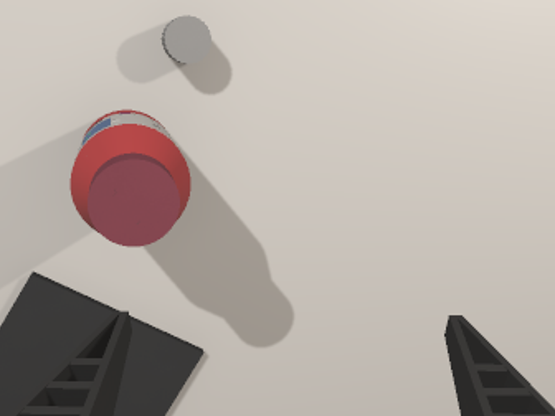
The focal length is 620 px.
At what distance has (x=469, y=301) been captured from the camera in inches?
14.34

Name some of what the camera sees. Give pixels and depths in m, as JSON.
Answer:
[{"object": "bottle", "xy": [129, 179], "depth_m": 0.202}, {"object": "tile", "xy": [42, 345], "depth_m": 0.301}, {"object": "cap", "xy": [187, 40], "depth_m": 0.270}]

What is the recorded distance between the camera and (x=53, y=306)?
0.298 metres

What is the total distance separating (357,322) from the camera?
13.72 inches

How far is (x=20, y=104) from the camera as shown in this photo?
276mm

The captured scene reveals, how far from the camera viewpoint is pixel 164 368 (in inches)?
12.60

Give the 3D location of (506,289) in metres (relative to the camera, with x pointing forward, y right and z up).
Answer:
(0.369, 0.137, -0.049)

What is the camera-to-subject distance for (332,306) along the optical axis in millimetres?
342

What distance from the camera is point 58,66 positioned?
277 mm

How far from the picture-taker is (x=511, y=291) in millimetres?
370
